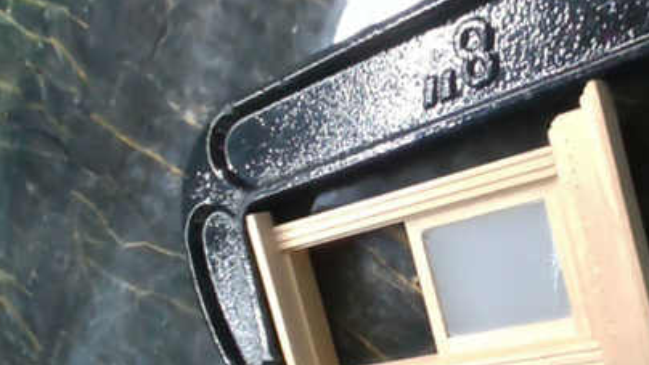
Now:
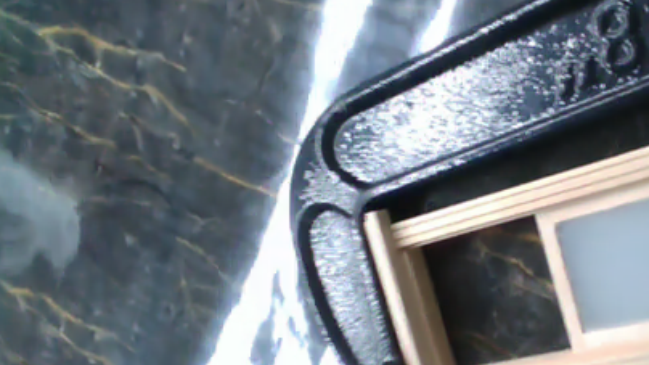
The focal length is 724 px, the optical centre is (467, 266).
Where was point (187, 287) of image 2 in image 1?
[79, 239]
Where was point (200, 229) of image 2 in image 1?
[93, 184]
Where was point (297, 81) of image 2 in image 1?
[189, 52]
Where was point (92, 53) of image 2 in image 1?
out of view
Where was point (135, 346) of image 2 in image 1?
[32, 290]
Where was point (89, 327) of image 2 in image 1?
out of view
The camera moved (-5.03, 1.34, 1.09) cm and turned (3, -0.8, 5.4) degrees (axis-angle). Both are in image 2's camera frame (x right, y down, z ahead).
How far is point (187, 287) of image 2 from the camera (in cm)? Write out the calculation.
Match in image 1: (79, 239)
Lens distortion: small
Corrected for the turn = (79, 239) rotated by (-3, 0.8, -5.4) degrees = (93, 313)
Disparity in x = 93 - 187 = -94 px
Pixels from centre = 93 - 467 = -374 px
Depth = (focal length * move right - pixels from centre * move ahead) / disparity = (724 * (-5.03) - (-374) * 1.09) / (-94) = (-3641.72 - (-407.66)) / (-94) = -3234.06 / (-94) = 34.4 cm
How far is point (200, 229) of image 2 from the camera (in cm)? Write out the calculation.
Match in image 1: (93, 184)
Lens distortion: small
Corrected for the turn = (93, 184) rotated by (-3, 0.8, -5.4) degrees = (103, 257)
Disparity in x = 103 - 200 = -97 px
Pixels from centre = 103 - 467 = -364 px
Depth = (focal length * move right - pixels from centre * move ahead) / disparity = (724 * (-5.03) - (-364) * 1.09) / (-97) = (-3641.72 - (-396.76)) / (-97) = -3244.96 / (-97) = 33.5 cm
